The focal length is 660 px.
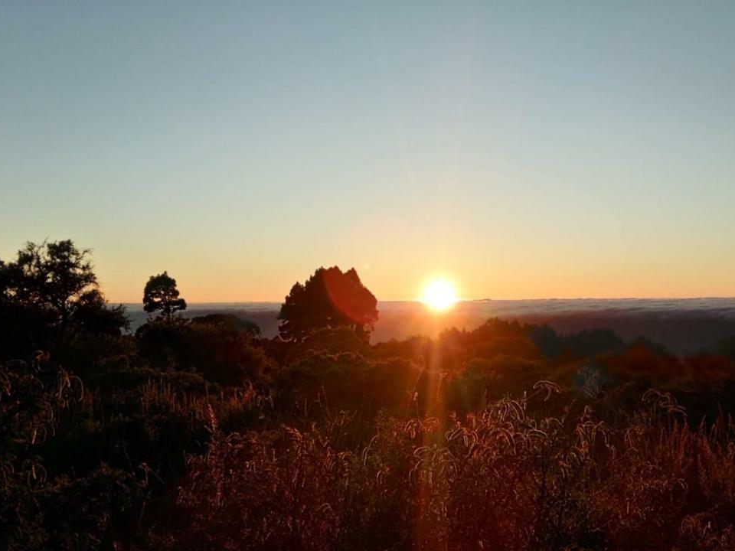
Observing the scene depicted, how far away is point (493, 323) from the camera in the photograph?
26823 millimetres

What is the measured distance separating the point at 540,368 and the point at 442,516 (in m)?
10.3

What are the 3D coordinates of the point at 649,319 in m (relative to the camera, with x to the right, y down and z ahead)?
(5.51, 0.86, 12.72)

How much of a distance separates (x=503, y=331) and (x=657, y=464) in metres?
19.9

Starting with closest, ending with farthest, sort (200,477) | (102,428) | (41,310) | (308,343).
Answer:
(200,477) < (102,428) < (308,343) < (41,310)

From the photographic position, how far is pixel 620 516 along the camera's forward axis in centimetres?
418

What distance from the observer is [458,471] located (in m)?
3.95

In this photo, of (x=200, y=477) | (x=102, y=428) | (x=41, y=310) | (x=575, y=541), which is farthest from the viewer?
(x=41, y=310)

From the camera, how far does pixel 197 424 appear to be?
7.76m

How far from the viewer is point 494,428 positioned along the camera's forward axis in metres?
3.85

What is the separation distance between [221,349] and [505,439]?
18.2 meters

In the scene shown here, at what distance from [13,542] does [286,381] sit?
31.4ft

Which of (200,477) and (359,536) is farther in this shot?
(200,477)

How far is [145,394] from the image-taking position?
9.39 m

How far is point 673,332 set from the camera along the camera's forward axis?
1153 cm

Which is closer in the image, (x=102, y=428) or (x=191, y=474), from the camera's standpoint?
(x=191, y=474)

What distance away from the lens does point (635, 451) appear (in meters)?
5.29

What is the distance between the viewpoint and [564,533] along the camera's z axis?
357 cm

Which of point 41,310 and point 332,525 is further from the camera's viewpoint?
point 41,310

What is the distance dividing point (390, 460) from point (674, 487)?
10.4ft

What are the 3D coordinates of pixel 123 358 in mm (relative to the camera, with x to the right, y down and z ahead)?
(-5048, 1726, 13848)

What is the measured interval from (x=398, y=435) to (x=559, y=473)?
1349mm

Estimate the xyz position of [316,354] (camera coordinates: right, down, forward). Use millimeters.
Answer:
(-1141, 1789, 14916)
